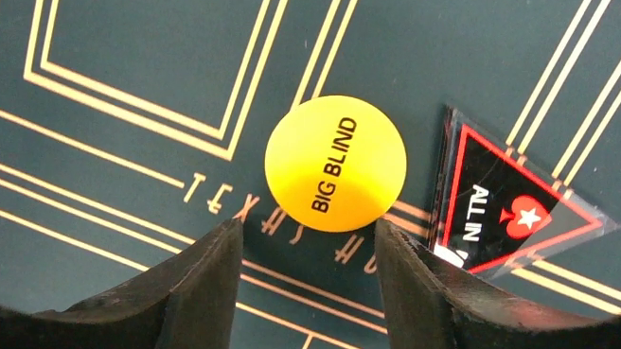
(1) Hey, how wide's the yellow disc? Reply in plain English.
Solution: Maybe 1.8 inches.
